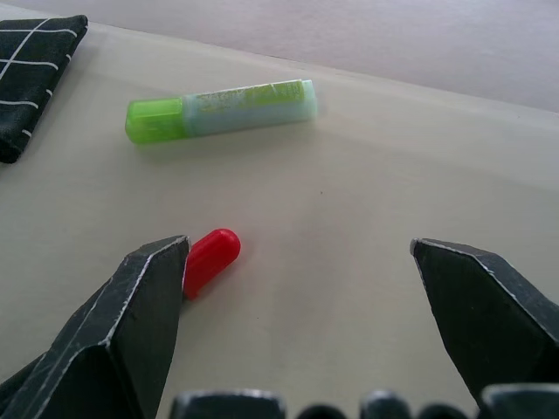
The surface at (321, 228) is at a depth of 0.17m.
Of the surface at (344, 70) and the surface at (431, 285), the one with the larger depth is the surface at (344, 70).
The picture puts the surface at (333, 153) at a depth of 0.19m.
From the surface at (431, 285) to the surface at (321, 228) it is 0.08m.
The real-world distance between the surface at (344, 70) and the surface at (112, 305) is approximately 0.22m.
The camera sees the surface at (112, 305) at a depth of 0.06m.
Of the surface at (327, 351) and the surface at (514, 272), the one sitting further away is the surface at (327, 351).
